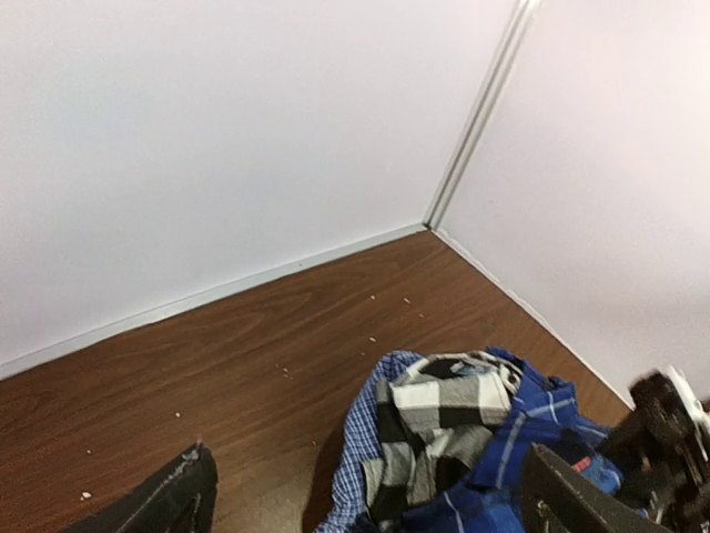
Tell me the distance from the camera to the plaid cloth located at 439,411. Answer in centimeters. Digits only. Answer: 28.4
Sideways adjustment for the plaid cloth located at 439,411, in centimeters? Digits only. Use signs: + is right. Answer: 5.8
